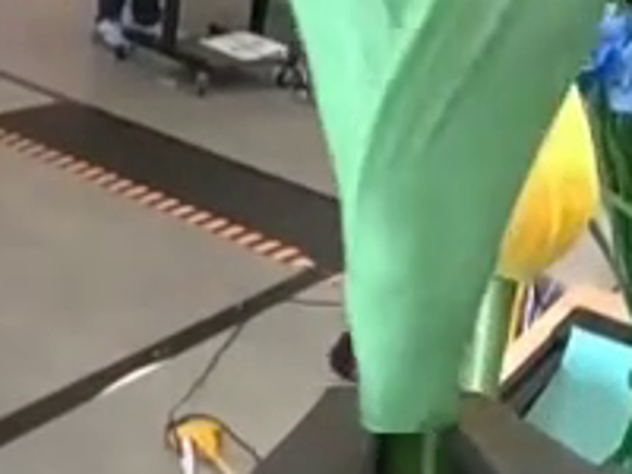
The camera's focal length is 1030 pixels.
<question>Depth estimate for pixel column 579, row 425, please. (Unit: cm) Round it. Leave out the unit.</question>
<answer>64</answer>
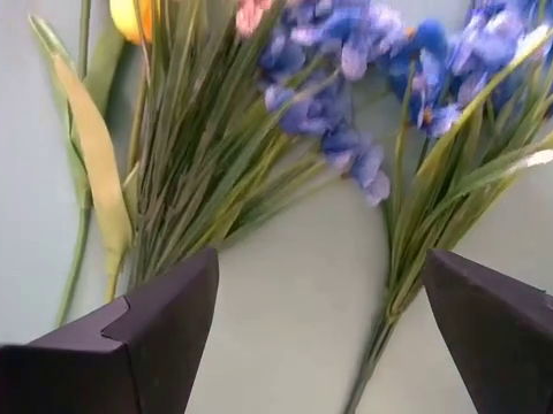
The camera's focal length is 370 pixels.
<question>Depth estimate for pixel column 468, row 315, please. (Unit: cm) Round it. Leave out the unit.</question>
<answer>8</answer>
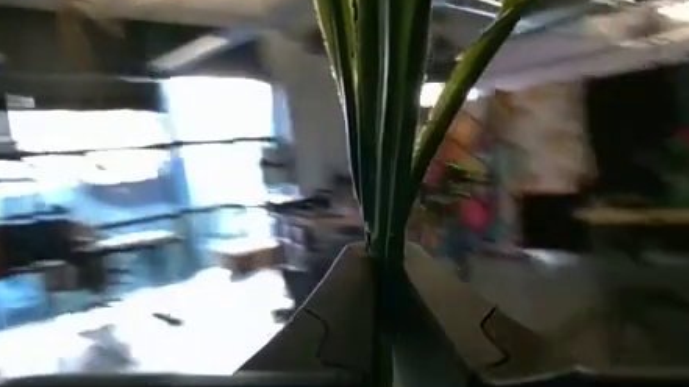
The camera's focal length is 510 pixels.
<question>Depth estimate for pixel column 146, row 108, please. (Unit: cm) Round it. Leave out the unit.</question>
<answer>464</answer>
